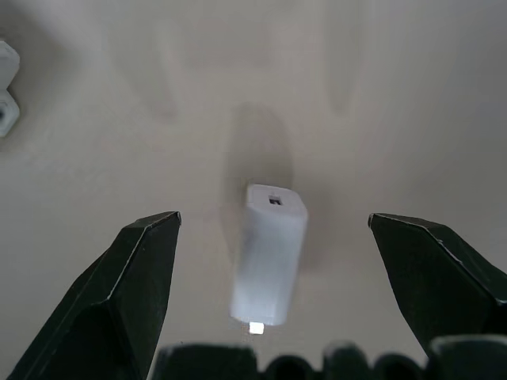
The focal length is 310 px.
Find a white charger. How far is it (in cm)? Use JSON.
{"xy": [270, 253], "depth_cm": 11.7}
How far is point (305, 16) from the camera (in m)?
0.13
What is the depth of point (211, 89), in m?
0.14
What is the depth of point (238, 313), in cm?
12.5
